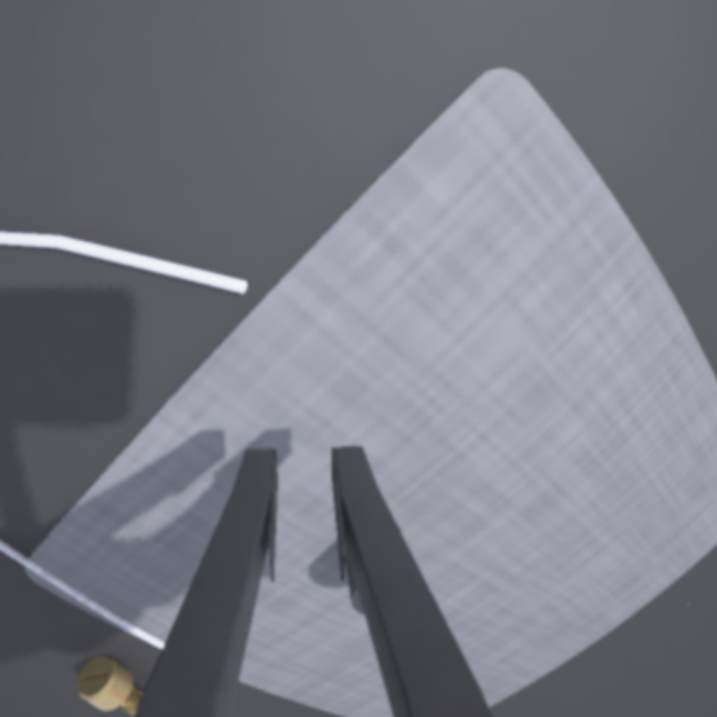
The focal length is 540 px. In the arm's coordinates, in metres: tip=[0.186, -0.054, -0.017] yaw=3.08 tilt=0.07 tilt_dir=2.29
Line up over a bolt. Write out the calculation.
Bolt: at (108, 685)
Spot straight below the gripper: (296, 390)
Offset right in the image ≈ -0.106 m
Offset up in the image ≈ -0.171 m
Image right, in the arm's axes = (cos(yaw), sin(yaw)) = (cos(3.08), sin(3.08)) = (-0.998, 0.062)
Image up, in the arm's axes = (-sin(yaw), cos(yaw)) = (-0.062, -0.998)
Move = offset right * image right + offset up * image up = -0.106 * (-0.998, 0.062) + (-0.171) * (-0.062, -0.998) = (0.116, 0.164) m
Goal = tip + move = (0.186, -0.054) + (0.116, 0.164) = (0.302, 0.110) m
Length of the move = sqrt(0.116^2 + 0.164^2) = 0.201 m
Lined up already (within 0.02 m)? 0.201 >= 0.02, so no
